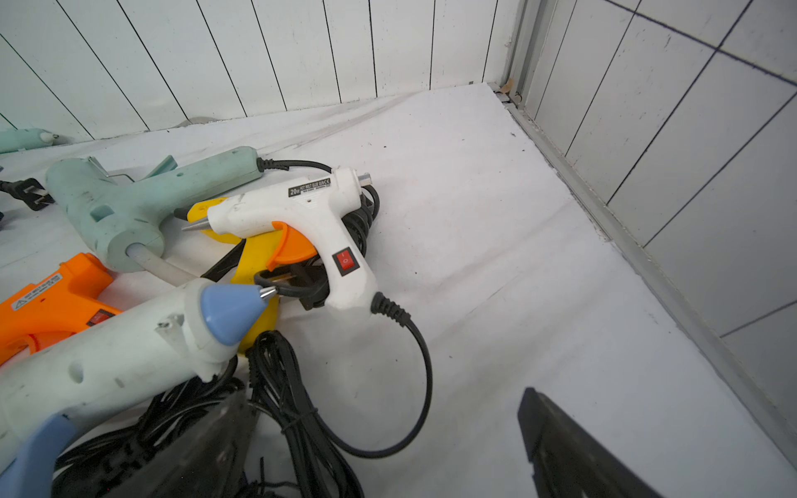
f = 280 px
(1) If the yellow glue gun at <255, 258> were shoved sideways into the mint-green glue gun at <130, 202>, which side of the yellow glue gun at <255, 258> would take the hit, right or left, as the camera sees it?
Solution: left
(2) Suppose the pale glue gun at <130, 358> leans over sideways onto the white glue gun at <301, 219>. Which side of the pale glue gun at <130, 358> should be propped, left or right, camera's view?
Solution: right
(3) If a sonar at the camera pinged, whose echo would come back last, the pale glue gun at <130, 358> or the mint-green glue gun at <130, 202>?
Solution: the mint-green glue gun
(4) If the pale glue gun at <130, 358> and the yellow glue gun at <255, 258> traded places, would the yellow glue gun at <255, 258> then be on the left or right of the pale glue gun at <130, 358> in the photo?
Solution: left
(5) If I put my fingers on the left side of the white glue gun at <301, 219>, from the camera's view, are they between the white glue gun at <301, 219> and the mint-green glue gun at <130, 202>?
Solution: yes
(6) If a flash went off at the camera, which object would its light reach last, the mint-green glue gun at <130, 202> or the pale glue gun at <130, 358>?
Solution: the mint-green glue gun
